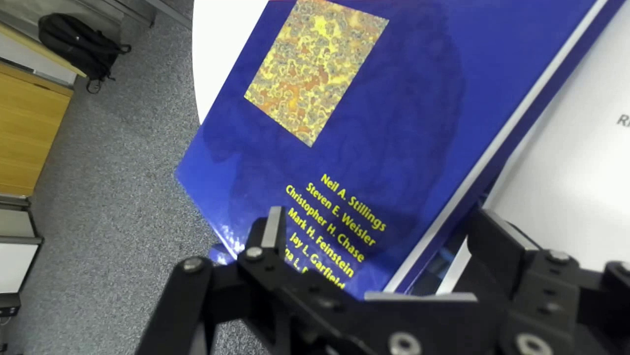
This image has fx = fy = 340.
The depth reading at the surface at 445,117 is 14.3 cm.
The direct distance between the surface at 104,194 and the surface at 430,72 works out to 250.4 cm.
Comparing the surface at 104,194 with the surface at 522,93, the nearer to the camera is the surface at 522,93.
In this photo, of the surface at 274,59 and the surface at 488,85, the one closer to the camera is the surface at 488,85.
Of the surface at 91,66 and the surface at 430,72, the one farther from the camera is the surface at 91,66.
